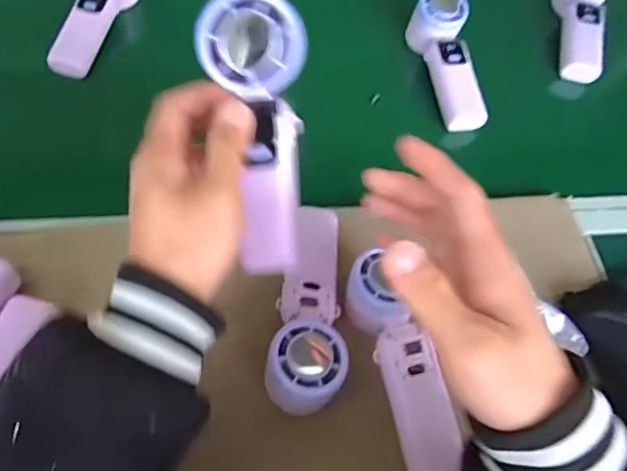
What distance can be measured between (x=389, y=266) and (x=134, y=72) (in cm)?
43.4

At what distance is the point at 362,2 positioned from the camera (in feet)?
2.485

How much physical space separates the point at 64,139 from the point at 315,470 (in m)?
0.365

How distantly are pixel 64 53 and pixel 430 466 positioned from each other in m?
0.502

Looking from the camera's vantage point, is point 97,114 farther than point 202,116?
Yes

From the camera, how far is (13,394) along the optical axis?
22.9 centimetres

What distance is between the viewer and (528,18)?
74.5 cm

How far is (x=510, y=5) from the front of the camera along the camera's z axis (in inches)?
29.42

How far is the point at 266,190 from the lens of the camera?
31.8 centimetres

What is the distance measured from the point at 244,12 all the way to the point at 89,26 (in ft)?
1.121

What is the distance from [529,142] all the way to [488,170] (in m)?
0.075

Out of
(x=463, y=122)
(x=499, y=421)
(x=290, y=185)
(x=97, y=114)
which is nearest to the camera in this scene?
(x=499, y=421)

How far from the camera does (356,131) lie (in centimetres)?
83.0

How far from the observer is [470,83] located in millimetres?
573

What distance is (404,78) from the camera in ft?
2.626

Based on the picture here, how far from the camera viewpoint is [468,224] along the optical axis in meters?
0.270

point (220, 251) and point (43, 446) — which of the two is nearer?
point (43, 446)

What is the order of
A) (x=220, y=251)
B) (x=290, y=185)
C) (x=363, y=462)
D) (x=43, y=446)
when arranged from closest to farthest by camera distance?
(x=43, y=446)
(x=220, y=251)
(x=290, y=185)
(x=363, y=462)

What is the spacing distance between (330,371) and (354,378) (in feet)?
0.194

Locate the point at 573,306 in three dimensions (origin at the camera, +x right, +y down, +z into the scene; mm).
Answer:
(216, 58, 473)

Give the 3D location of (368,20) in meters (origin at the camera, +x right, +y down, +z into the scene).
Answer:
(0.080, -0.318, 0.771)

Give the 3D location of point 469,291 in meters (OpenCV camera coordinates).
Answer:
(0.075, 0.027, 0.270)

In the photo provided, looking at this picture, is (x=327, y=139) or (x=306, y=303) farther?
(x=327, y=139)
